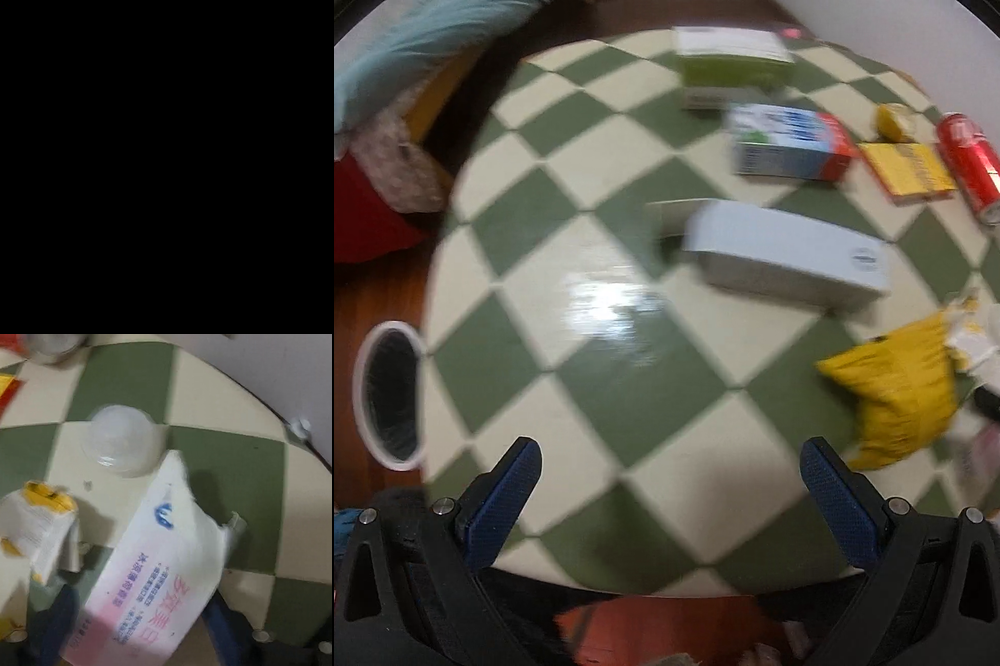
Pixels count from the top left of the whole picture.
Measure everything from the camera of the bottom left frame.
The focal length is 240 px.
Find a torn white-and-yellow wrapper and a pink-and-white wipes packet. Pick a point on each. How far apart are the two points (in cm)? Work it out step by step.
Torn white-and-yellow wrapper: pixel (40, 524), depth ~ 13.7 cm
Pink-and-white wipes packet: pixel (156, 574), depth ~ 9.8 cm
Difference in the image plane ~ 7.0 cm
Depth difference = 13.7 - 9.8 = 3.9 cm
Distance = sqrt(difference in the image plane**2 + depth difference**2) = sqrt(7.0**2 + 3.9**2) = 8.0 cm
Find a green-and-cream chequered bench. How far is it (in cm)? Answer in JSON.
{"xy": [249, 466], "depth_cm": 12.9}
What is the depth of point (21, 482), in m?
0.161
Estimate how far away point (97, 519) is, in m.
0.145
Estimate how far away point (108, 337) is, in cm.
16.1
